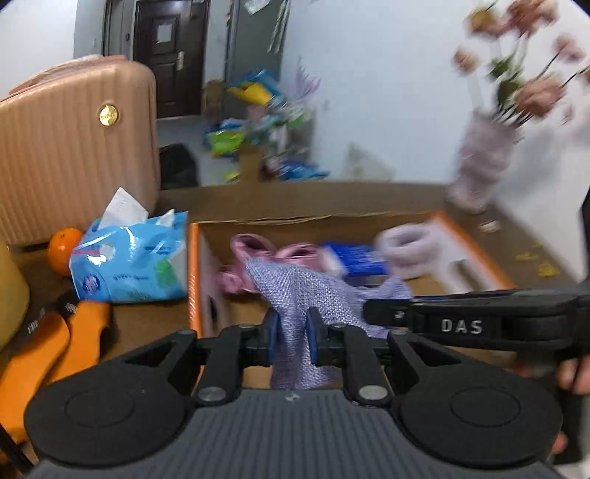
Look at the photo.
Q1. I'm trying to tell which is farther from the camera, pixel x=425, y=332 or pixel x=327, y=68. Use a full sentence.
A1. Out of pixel x=425, y=332 and pixel x=327, y=68, the one further from the camera is pixel x=327, y=68.

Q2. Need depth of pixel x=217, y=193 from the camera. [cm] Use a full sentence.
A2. The distance from the camera to pixel x=217, y=193 comes out to 46.5 centimeters.

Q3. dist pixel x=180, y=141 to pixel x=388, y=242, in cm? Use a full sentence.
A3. From pixel x=180, y=141 to pixel x=388, y=242 it is 315.9 centimeters.

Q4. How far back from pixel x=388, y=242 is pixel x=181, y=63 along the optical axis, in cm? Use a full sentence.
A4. How much farther pixel x=181, y=63 is than pixel x=388, y=242 from the camera: 294.0 centimeters.

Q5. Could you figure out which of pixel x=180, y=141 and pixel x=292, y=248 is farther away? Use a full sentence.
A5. In terms of distance to the camera, between pixel x=180, y=141 and pixel x=292, y=248 the larger belongs to pixel x=180, y=141.

